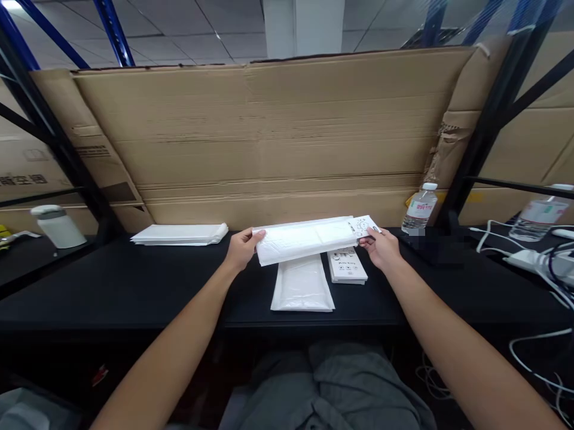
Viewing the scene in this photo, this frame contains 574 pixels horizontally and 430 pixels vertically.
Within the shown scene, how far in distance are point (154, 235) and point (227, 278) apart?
1.275 ft

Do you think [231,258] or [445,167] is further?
[445,167]

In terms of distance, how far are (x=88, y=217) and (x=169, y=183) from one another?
527mm

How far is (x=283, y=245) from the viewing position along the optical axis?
1.285 ft

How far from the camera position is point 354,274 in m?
0.382

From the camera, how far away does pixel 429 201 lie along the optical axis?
532 millimetres

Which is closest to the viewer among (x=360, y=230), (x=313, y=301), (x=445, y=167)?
(x=313, y=301)

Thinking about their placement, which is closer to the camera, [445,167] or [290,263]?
[290,263]

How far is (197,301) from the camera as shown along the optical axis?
30.5 centimetres

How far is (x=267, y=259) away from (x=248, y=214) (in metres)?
0.301

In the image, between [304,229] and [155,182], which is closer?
[304,229]

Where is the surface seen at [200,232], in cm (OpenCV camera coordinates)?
(-26.6, 7.2, 57.6)

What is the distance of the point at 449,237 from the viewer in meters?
0.591

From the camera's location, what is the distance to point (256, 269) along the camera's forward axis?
0.431 m

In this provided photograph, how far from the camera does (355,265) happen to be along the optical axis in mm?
409

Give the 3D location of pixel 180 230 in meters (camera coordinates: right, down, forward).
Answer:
(-0.333, 0.062, 0.582)

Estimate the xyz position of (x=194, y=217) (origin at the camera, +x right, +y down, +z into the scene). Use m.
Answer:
(-0.321, 0.012, 0.645)

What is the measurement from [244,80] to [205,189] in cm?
40.0

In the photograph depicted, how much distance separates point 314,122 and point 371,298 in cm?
57.6

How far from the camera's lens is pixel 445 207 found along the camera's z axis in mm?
602

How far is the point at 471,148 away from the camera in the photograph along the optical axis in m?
0.496

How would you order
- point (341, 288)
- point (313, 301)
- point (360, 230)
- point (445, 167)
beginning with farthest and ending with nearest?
point (445, 167)
point (360, 230)
point (341, 288)
point (313, 301)

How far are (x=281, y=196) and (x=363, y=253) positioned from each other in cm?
33.3
